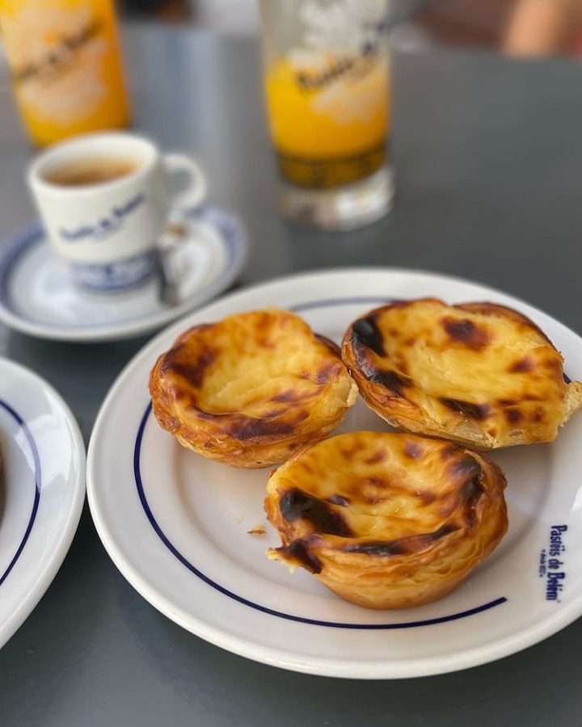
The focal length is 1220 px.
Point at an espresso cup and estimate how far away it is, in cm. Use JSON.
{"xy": [111, 204], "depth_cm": 54.2}
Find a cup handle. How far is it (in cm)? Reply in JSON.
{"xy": [194, 180], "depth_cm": 59.9}
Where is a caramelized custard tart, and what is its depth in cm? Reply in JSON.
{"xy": [386, 515], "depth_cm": 38.8}
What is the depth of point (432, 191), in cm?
64.0
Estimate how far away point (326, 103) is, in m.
0.573
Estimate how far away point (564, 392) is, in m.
0.415
